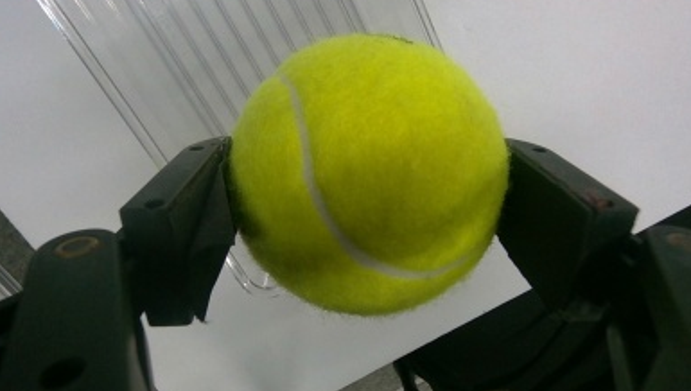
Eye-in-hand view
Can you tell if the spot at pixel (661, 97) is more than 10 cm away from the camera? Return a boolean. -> True
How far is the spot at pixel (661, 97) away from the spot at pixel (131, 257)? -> ~28.3 cm
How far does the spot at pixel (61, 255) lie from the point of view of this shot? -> The camera is 6.5 cm from the spot at pixel (61, 255).
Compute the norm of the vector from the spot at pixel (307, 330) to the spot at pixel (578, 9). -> Close to 23.6 cm.
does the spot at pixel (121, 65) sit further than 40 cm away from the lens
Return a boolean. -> False
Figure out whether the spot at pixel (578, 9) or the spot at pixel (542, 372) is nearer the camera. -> The spot at pixel (578, 9) is closer.
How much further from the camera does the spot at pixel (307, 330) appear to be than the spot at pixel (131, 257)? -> That's about 16.8 cm.
